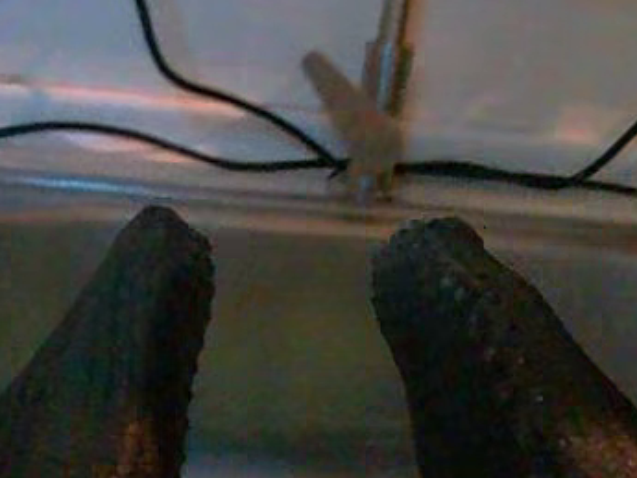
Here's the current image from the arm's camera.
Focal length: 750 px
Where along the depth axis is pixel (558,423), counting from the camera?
0.067 meters
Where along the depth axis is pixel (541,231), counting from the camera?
0.423 meters
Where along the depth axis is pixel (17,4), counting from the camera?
0.417 meters
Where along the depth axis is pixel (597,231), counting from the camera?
0.435 meters
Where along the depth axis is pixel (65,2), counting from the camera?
0.420 meters
